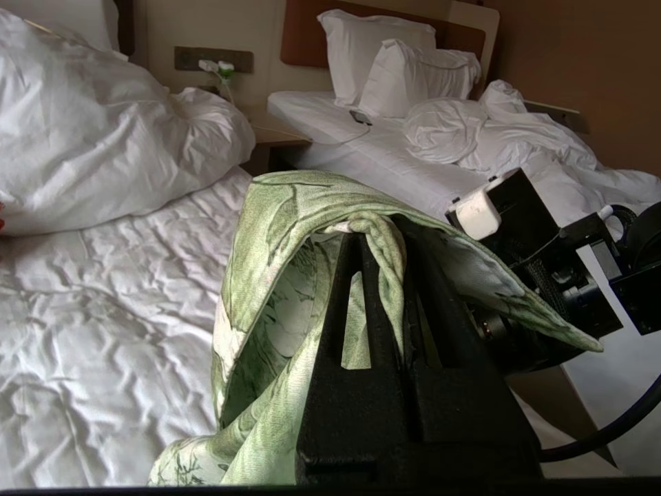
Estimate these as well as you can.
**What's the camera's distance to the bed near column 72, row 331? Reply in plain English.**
65.1 centimetres, roughly.

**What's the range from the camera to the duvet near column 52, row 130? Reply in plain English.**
I'd estimate 81.3 centimetres.

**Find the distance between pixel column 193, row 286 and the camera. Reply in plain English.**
Around 78.4 centimetres.

